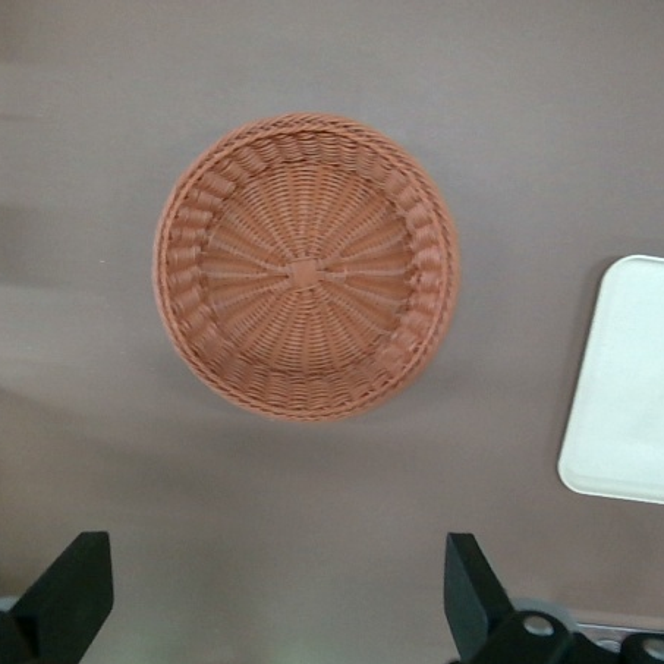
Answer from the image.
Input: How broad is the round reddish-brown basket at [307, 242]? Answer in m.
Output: 0.29 m
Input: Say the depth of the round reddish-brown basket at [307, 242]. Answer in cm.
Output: 58 cm
